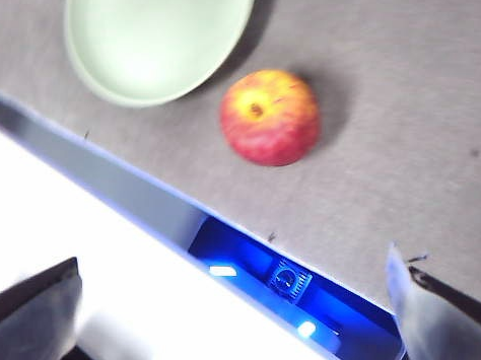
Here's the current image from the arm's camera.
Query: To place the green plate at (159, 7) at the apple, would a person move it down or up in the picture?
(A) up
(B) down
Result: B
Query: Taking the apple as the fixed target, in which direction, right or left, must the green plate at (159, 7) travel within the frame?
(A) right
(B) left
Result: A
Query: Will moving the gripper forward by 5 inches overshoot the apple at the fingertips?
(A) No
(B) Yes
Result: A
